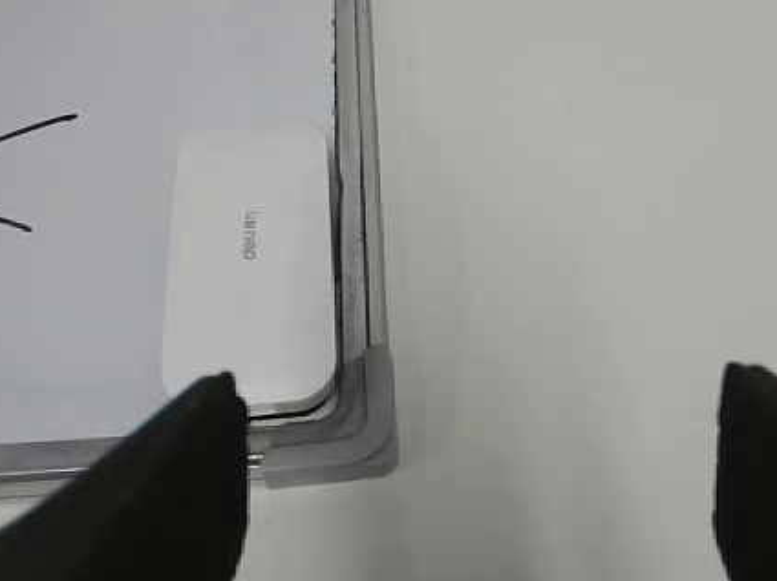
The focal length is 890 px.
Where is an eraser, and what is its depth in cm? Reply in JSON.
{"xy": [249, 265], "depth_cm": 33.4}
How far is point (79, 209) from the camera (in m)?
0.379
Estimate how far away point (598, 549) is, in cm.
31.9
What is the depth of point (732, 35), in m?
0.483
